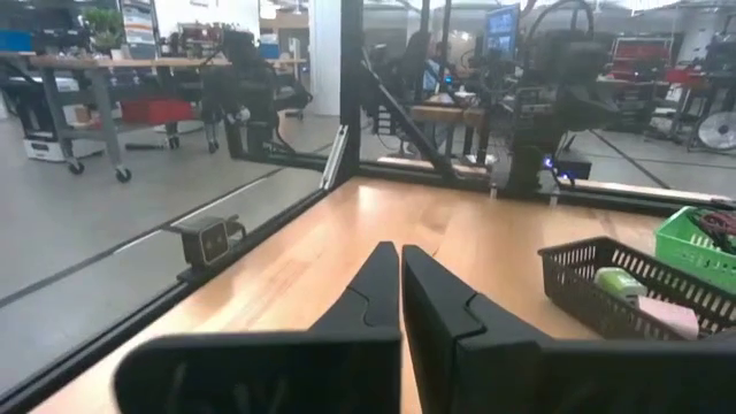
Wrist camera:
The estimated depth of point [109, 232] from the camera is 219 cm.
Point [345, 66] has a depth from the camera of 74 cm.
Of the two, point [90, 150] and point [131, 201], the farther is point [90, 150].
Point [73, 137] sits 311 cm from the camera.
